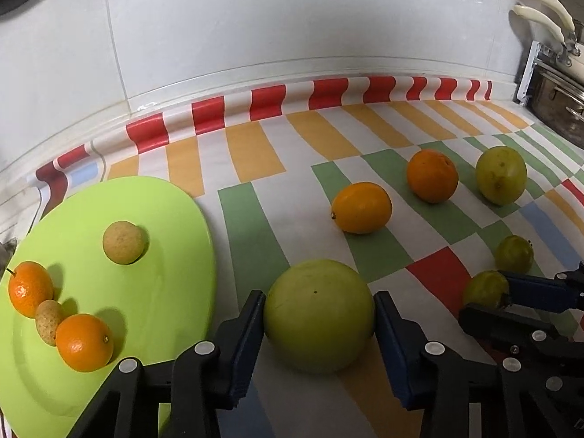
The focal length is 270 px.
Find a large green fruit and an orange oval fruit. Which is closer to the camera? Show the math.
Large green fruit: at (318, 314), depth: about 9.3 cm
Orange oval fruit: at (361, 207), depth: about 15.8 cm
Depths: 9.3 < 15.8
Answer: large green fruit
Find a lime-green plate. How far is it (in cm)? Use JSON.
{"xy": [155, 211], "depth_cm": 16.3}
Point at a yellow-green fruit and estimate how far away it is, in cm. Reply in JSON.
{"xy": [500, 176], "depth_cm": 17.3}
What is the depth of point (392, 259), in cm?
16.1
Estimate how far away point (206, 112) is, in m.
0.25
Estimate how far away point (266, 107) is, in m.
0.28
